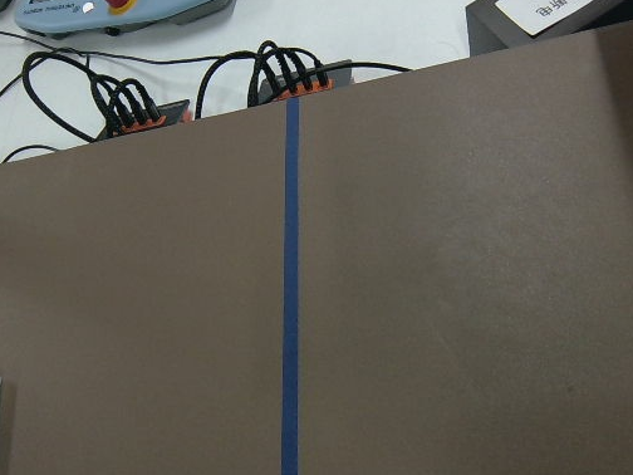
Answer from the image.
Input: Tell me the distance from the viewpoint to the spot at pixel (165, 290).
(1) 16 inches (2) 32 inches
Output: (1)
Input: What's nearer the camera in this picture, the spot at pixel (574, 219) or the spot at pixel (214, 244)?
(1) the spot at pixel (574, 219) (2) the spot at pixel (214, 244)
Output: (1)
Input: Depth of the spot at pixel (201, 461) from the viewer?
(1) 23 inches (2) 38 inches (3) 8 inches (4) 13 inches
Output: (4)
